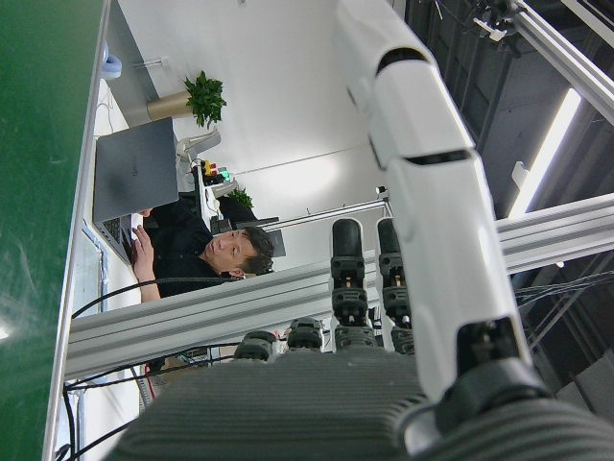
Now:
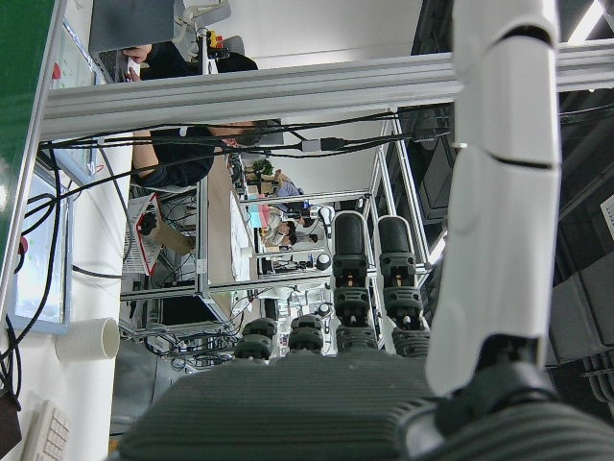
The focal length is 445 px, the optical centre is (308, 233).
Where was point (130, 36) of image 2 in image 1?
[133, 201]
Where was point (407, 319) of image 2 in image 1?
on the gripper
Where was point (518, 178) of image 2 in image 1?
moved
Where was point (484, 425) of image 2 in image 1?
on the gripper
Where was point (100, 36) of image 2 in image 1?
[103, 204]
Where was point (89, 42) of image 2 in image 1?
[93, 213]
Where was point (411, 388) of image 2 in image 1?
on the gripper
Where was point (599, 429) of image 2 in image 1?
on the gripper
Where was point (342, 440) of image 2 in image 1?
on the gripper
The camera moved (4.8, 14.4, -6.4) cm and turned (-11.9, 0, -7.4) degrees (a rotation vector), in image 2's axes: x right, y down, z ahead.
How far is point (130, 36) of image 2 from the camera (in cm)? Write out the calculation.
In image 1: (133, 201)
Lens distortion: small
Without the rotation = (133, 201) rotated by (11.9, 0, 7.4) degrees = (137, 82)
Shift in y = 82 - 36 = 46 px
Pixels from centre = 82 - 233 = -151 px
Depth = (focal length × move down - pixels from centre × move ahead) / shift = (445 × 14.4 - (-151) × (-6.4)) / 46 = (6408 - 966.4) / 46 = 5441.6 / 46 = 118.3 cm
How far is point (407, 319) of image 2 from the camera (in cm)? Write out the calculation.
In image 1: it moves with the camera, so can't triangulate
Depth ≈ 21.4 cm
